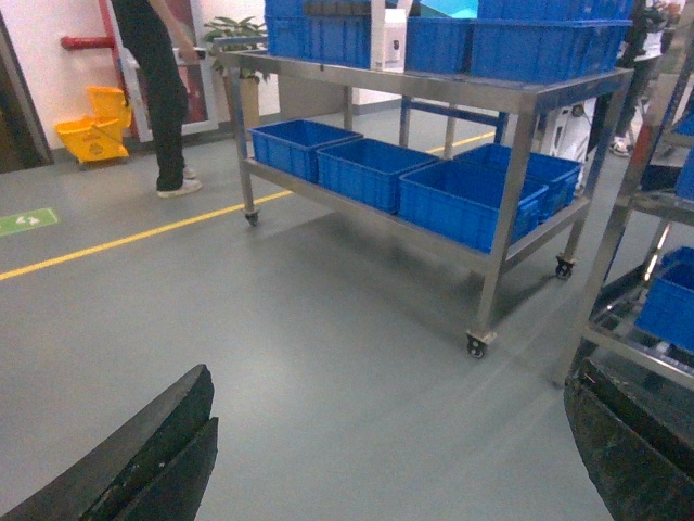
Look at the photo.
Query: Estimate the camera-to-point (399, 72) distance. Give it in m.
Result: 1.52 m.
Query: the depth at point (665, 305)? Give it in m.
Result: 1.22 m.
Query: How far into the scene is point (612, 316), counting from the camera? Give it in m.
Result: 1.39 m.
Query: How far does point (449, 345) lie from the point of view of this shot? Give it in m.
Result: 1.62 m.
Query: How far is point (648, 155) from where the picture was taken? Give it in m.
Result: 1.02 m.
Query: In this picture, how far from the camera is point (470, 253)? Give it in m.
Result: 1.42 m.
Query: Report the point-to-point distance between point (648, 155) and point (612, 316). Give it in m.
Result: 0.57 m.
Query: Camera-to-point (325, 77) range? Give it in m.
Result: 1.61 m.
